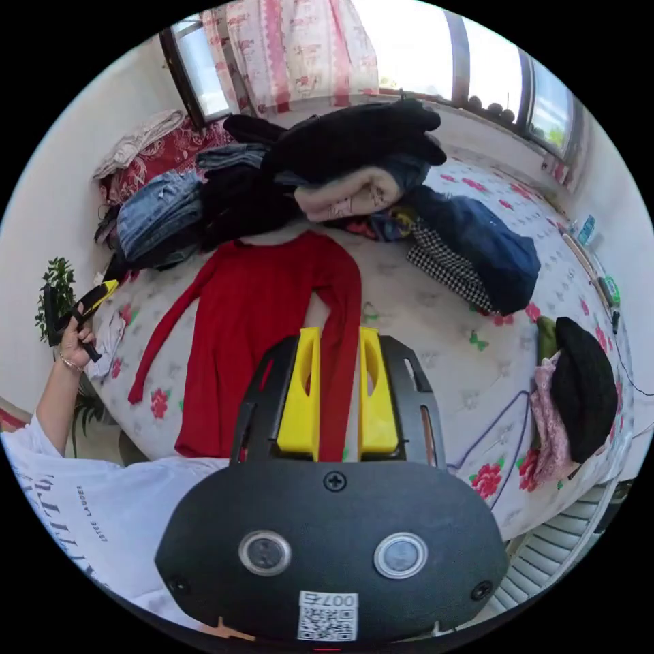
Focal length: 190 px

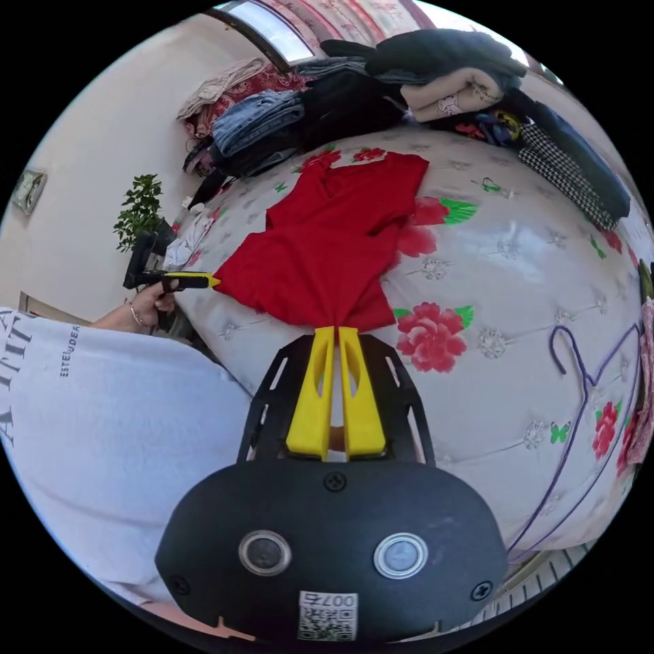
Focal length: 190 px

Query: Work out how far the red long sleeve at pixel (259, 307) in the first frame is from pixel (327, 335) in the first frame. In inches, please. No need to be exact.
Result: 7 inches
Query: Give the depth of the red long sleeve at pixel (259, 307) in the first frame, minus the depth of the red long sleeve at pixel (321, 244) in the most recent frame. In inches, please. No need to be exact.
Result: 7 inches
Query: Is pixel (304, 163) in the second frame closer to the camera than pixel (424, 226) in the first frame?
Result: No
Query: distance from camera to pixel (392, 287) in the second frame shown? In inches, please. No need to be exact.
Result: 10 inches
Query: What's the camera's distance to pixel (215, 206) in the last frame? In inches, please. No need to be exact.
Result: 29 inches
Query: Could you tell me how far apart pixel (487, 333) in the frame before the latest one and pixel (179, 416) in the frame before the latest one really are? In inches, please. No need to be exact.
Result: 30 inches
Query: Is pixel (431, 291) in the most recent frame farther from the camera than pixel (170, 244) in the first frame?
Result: No
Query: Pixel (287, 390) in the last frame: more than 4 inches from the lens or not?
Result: No
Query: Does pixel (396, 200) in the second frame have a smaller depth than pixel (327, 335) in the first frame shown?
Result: Yes
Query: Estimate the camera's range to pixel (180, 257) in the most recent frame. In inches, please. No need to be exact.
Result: 24 inches
